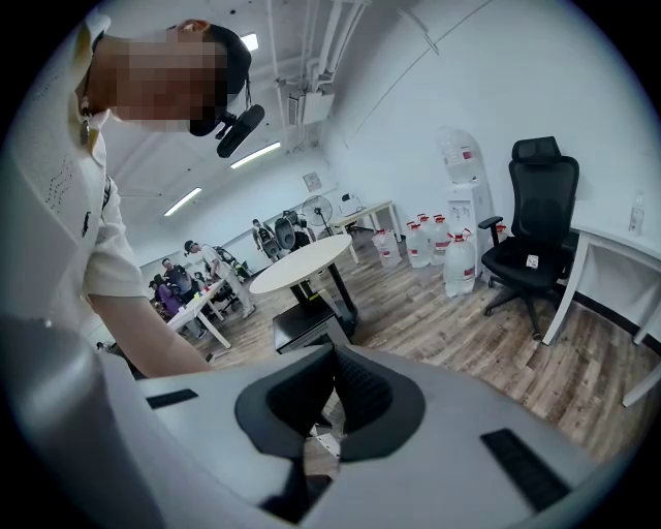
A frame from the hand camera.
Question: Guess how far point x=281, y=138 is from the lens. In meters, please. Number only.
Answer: 3.75

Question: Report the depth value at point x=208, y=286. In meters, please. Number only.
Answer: 2.55

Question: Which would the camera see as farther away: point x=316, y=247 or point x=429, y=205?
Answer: point x=429, y=205

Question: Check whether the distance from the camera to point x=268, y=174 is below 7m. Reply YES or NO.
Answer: YES

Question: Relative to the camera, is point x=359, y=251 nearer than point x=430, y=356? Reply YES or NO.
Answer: NO

